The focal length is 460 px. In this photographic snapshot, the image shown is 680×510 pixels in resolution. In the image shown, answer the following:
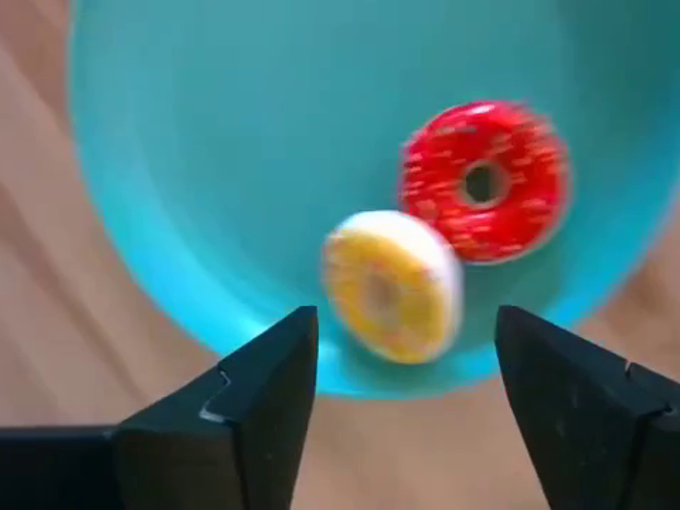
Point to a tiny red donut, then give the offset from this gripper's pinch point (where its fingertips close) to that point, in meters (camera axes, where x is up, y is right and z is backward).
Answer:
(485, 180), offset (0.040, 0.025, -0.027)

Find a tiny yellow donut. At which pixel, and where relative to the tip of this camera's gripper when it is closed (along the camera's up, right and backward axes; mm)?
[393,288], offset (8, -3, -24)

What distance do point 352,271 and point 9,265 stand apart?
181 millimetres

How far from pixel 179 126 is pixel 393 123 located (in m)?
0.082

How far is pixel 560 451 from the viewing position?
7.7cm

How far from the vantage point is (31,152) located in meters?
0.213

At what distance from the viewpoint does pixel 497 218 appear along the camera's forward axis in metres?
0.132

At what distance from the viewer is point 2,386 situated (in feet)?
0.789

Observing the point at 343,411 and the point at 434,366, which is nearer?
the point at 434,366

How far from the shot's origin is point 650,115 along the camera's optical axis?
128 mm

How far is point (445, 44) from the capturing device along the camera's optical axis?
146 mm

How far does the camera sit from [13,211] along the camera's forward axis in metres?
0.222

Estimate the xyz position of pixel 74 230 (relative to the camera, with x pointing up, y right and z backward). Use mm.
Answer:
(11, -117, -211)

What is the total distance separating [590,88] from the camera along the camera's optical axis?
0.443 feet

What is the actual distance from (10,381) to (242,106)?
0.604 ft

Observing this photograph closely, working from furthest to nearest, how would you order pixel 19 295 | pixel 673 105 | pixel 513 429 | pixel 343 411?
pixel 19 295 > pixel 343 411 > pixel 513 429 > pixel 673 105

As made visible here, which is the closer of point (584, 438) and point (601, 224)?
point (584, 438)

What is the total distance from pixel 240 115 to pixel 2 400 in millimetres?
194

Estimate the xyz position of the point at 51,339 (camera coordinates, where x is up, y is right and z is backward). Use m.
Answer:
(-0.039, -0.135, -0.225)
